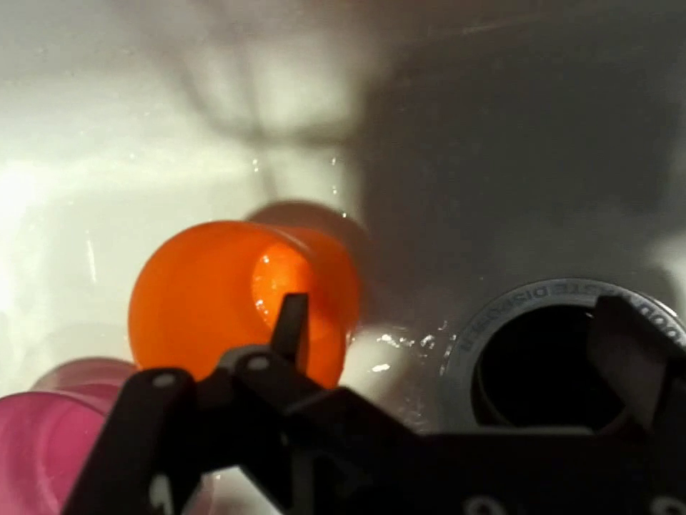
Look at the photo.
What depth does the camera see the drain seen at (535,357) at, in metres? 0.243
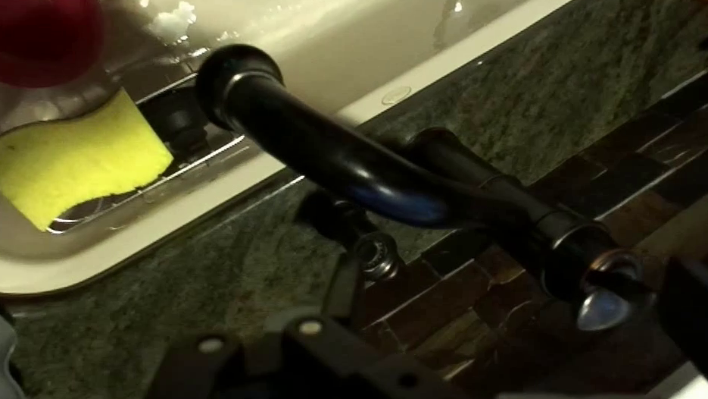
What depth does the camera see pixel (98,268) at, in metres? 0.460
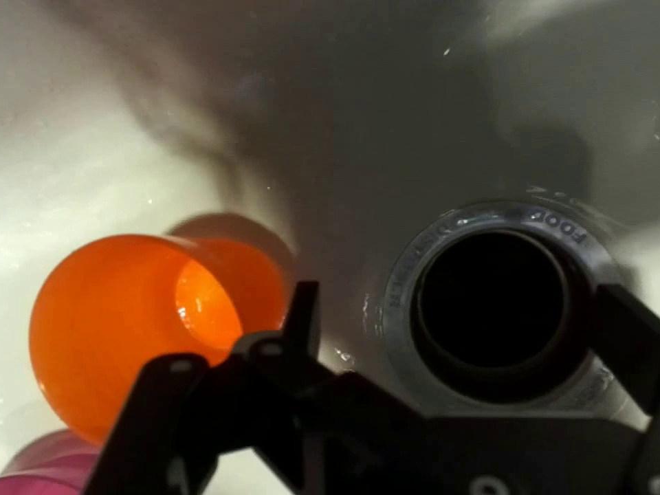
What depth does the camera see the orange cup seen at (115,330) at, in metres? 0.204
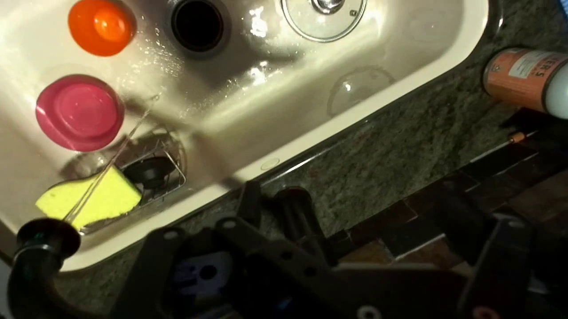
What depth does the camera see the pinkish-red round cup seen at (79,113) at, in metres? 0.564
